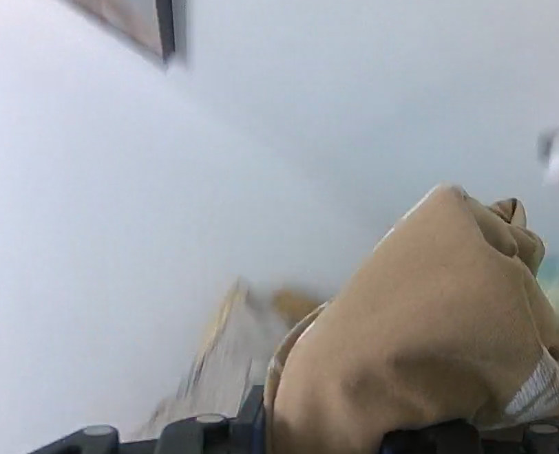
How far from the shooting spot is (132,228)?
1394 millimetres

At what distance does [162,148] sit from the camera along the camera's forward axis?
1396mm

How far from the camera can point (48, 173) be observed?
136.7cm

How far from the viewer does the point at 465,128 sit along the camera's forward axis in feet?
2.08

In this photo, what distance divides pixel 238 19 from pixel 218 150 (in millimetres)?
682

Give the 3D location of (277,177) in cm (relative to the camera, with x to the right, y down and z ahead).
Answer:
(-0.7, -13.8, 142.8)

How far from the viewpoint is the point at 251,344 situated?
49.37 inches

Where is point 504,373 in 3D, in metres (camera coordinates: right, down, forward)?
(0.044, 0.028, 0.090)

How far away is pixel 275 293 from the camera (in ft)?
4.64

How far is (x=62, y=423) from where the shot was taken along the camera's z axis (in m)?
1.38

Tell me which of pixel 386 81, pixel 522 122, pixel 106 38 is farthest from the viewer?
pixel 106 38

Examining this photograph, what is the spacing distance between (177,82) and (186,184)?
291 mm

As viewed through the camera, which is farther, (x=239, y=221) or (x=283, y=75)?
(x=239, y=221)

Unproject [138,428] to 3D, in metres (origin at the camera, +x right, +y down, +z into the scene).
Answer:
(-0.427, 0.585, 1.392)

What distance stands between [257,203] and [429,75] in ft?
2.92

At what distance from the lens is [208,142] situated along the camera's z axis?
1.41 meters

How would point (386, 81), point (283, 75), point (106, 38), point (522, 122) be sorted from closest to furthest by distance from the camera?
1. point (522, 122)
2. point (386, 81)
3. point (283, 75)
4. point (106, 38)

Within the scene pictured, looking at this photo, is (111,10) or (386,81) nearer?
(386,81)

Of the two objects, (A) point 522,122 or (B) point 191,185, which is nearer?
(A) point 522,122

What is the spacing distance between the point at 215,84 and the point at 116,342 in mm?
771

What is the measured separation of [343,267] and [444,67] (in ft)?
3.15

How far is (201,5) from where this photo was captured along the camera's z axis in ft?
2.54

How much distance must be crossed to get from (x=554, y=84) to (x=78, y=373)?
140.0cm
